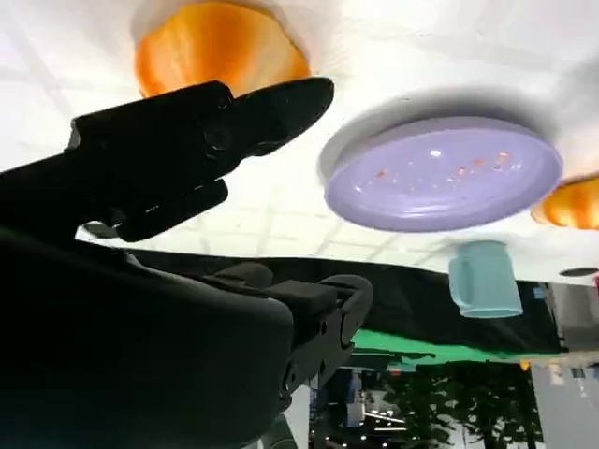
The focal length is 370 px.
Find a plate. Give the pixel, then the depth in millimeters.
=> column 440, row 174, 328 mm
